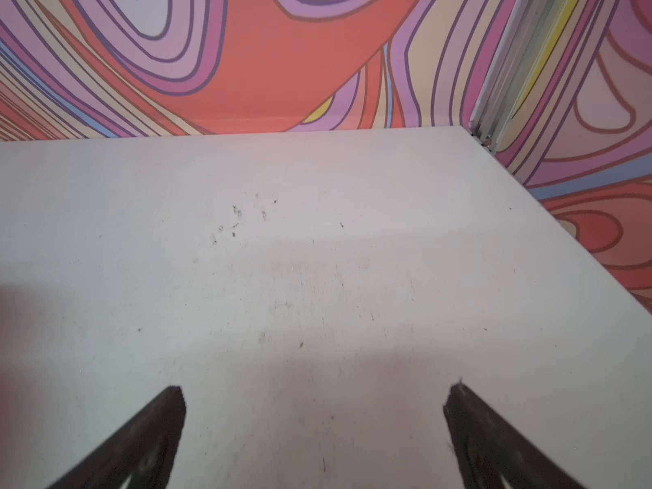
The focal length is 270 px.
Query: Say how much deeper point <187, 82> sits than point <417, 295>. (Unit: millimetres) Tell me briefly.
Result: Around 150 mm deeper.
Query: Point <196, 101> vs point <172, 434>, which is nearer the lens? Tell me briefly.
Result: point <172, 434>
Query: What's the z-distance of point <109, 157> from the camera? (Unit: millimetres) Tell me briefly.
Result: About 317 mm from the camera.
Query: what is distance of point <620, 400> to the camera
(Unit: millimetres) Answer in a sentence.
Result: Its depth is about 164 mm.
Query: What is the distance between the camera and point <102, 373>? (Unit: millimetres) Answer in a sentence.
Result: Point <102, 373> sits about 159 mm away.
